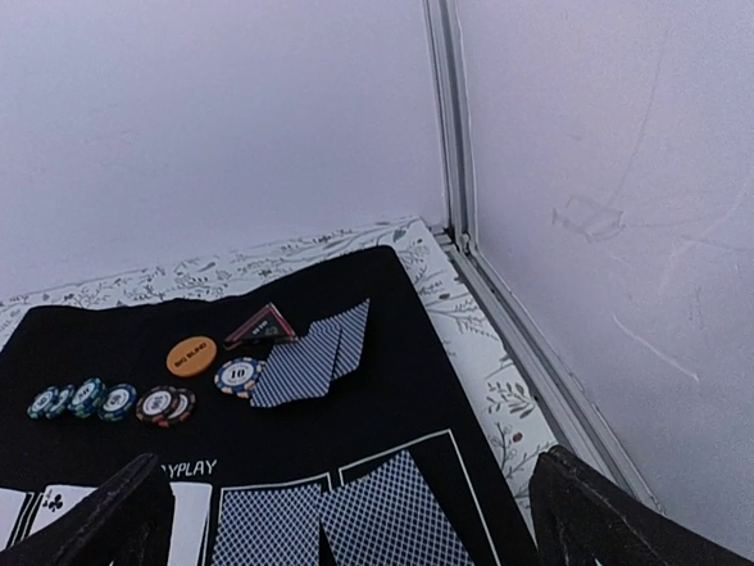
forward distance from the jaw tips along the gripper's axis to the orange BIG BLIND disc at (191,356) - 230 millimetres
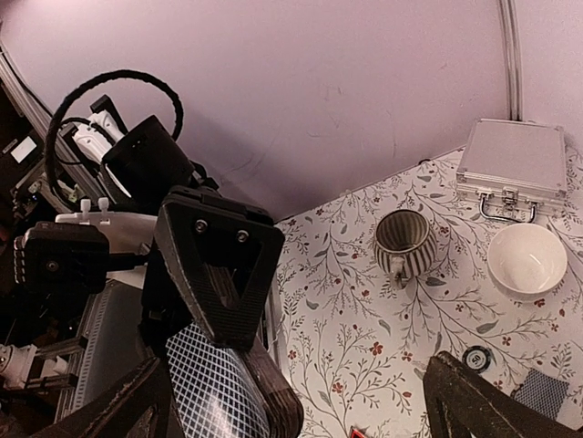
forward distance from the jaw tips along the gripper's axis to the white bowl at (526,255) - 240 millimetres
